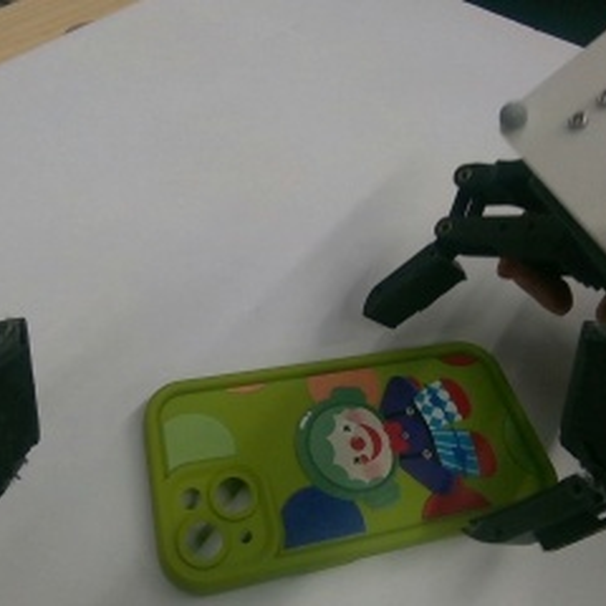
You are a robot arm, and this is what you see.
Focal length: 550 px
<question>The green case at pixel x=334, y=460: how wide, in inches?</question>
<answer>Just about 2.9 in.</answer>
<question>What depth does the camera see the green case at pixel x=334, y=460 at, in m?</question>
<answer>It's 0.204 m away.</answer>
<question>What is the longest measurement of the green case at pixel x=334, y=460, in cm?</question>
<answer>Roughly 15.1 cm at its longest.</answer>
